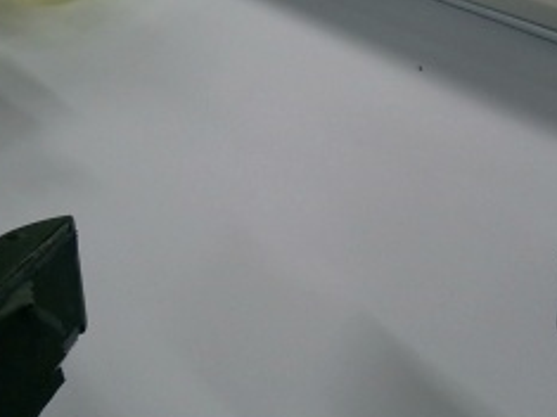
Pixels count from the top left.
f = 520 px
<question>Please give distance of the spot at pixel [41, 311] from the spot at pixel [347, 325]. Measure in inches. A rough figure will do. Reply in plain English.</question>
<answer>The distance of the spot at pixel [41, 311] from the spot at pixel [347, 325] is about 4 in.</answer>
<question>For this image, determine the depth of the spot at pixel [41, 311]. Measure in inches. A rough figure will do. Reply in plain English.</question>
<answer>The z-distance from the camera to the spot at pixel [41, 311] is 3 in.</answer>
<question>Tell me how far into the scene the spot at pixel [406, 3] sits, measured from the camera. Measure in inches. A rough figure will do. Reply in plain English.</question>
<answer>From the lens, the spot at pixel [406, 3] is about 10 in away.</answer>
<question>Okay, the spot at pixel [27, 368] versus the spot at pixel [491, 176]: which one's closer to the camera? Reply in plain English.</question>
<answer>Out of the spot at pixel [27, 368] and the spot at pixel [491, 176], closest to the camera is the spot at pixel [27, 368].</answer>
